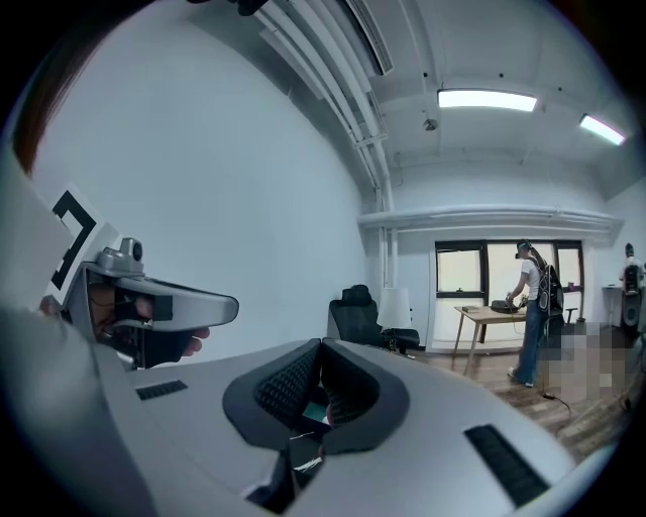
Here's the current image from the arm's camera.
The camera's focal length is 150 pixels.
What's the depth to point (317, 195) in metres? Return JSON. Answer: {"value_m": 1.31}
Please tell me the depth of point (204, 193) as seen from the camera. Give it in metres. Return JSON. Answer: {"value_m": 0.55}
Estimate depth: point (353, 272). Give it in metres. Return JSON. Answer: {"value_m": 2.04}
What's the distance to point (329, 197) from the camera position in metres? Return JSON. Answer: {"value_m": 1.50}
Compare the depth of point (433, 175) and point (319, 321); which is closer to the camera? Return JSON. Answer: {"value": "point (319, 321)"}
